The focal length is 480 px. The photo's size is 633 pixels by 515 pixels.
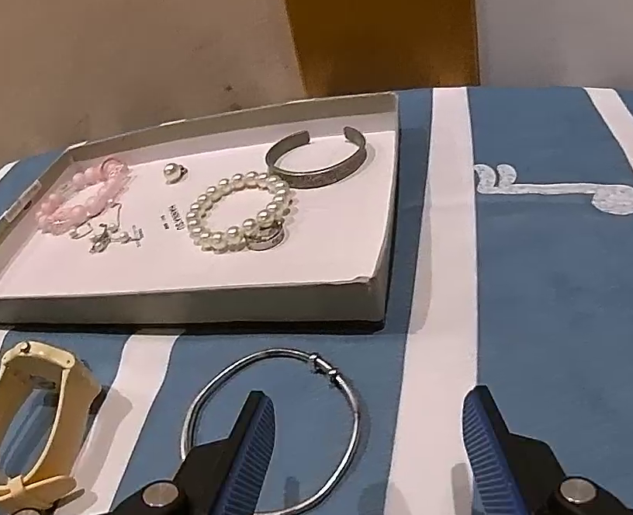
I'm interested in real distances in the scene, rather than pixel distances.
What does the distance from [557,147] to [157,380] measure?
0.893 feet

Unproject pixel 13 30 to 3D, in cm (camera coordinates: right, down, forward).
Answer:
(-37.8, -27.7, 45.2)

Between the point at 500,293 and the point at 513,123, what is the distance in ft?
0.567

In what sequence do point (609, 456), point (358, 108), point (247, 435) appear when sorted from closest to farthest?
point (247, 435), point (609, 456), point (358, 108)

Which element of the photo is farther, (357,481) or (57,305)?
(57,305)

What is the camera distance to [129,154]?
385mm

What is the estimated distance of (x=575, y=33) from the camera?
0.349 meters

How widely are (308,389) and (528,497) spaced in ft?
0.391

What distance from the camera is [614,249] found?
20.1cm

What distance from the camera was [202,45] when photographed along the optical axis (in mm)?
442

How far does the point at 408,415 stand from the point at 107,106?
503 millimetres

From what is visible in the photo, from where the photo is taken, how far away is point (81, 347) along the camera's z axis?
0.228 m

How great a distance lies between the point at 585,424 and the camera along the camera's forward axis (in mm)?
142

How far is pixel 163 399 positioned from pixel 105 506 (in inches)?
2.13

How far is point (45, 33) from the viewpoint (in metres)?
0.451

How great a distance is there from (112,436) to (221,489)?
0.128 metres

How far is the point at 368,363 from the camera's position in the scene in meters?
0.186

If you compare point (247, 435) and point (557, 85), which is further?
point (557, 85)

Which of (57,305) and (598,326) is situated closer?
(598,326)

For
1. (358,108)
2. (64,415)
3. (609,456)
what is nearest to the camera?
(609,456)

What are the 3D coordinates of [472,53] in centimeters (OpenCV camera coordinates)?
(13.3, -18.2, 38.0)

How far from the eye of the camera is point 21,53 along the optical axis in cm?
47.2

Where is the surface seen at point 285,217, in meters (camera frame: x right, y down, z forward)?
(-0.018, -0.023, 0.276)
